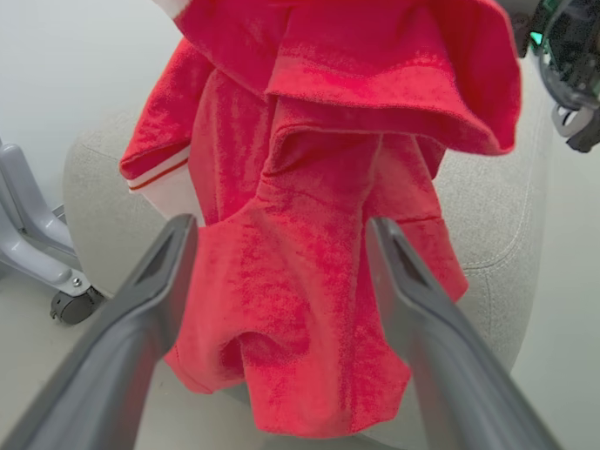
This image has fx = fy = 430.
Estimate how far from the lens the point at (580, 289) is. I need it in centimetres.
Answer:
84 cm
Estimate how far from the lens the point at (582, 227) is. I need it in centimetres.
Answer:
99 cm
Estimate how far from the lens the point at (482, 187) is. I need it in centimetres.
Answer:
42 cm
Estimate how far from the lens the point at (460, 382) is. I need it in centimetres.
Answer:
7 cm
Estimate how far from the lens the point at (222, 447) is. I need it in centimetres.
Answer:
56 cm
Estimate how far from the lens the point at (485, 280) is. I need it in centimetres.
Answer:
37 cm
